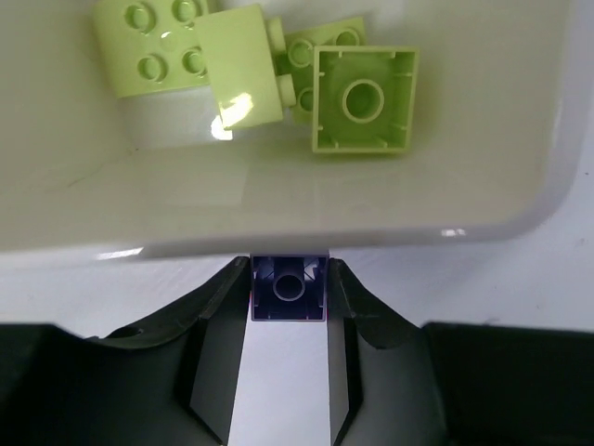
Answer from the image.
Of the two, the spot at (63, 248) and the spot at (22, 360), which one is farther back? spot at (63, 248)
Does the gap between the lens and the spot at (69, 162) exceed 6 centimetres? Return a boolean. True
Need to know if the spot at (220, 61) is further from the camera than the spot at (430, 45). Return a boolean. False
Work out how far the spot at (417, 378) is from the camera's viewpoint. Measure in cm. 3.5
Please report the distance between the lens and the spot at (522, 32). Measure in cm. 9.0
